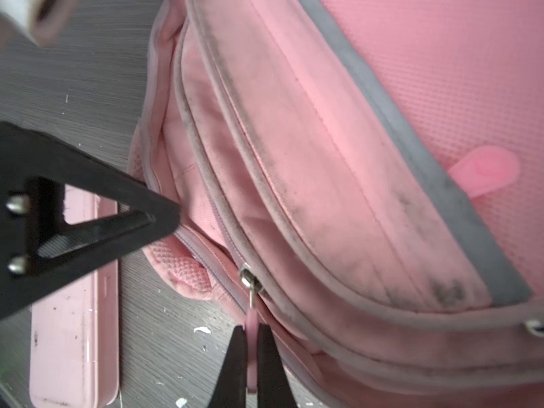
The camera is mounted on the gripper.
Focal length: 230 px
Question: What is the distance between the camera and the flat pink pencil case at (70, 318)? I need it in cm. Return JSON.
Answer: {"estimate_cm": 19.1}

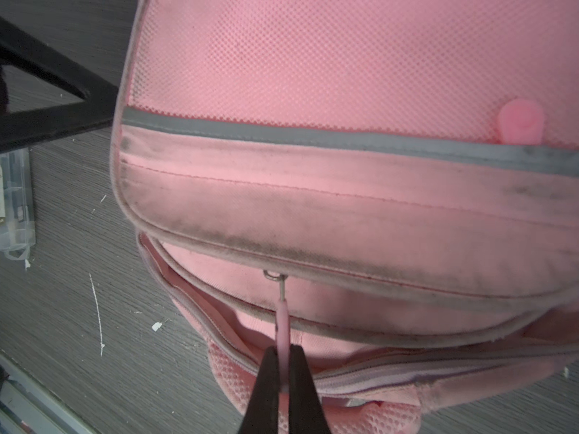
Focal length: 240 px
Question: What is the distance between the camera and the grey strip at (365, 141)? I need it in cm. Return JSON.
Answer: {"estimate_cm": 9.8}

